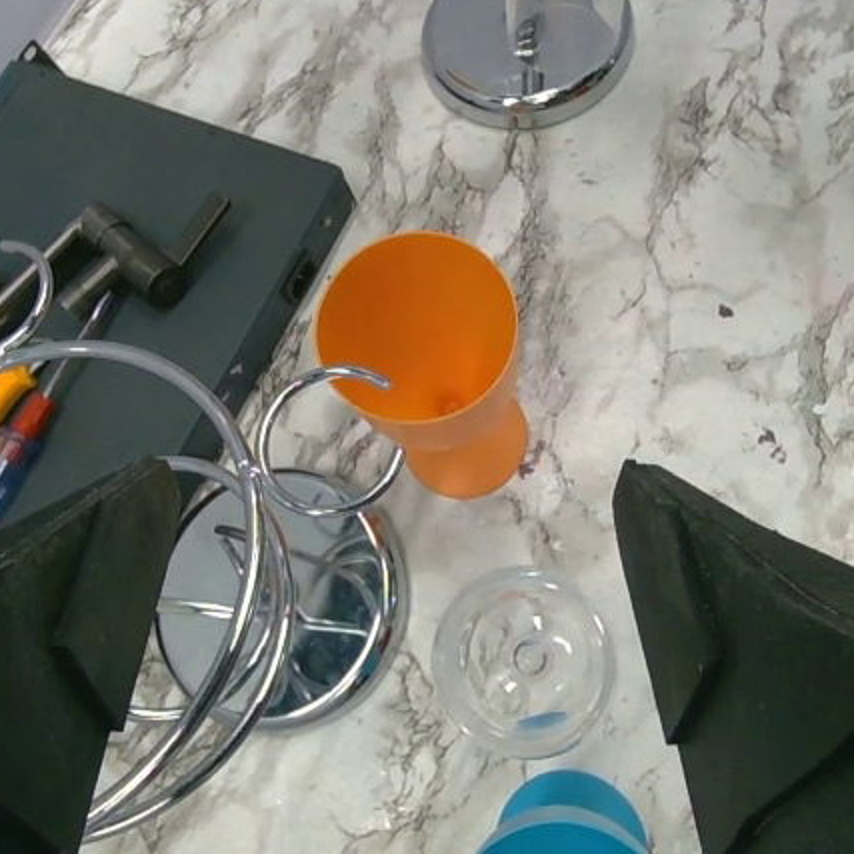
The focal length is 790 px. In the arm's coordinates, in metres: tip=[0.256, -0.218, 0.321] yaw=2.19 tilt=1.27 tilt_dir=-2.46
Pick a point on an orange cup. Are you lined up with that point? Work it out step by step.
Orange cup: at (419, 309)
Spot straight below the gripper: (501, 606)
Gap right in the image ≈ -0.032 m
Gap up in the image ≈ 0.133 m
Image right, in the arm's axes = (cos(yaw), sin(yaw)) = (cos(2.19), sin(2.19)) = (-0.580, 0.814)
Image up, in the arm's axes = (-sin(yaw), cos(yaw)) = (-0.814, -0.580)
Move = gap right · image right + gap up · image up = -0.032 · (-0.580, 0.814) + 0.133 · (-0.814, -0.580) = (-0.090, -0.103) m
Target = tip + move = (0.256, -0.218) + (-0.090, -0.103) = (0.166, -0.321) m
Distance to move = √((-0.090)² + (-0.103)²) = 0.137 m
Lined up (within 0.02 m)? 0.137 ≥ 0.02, so no
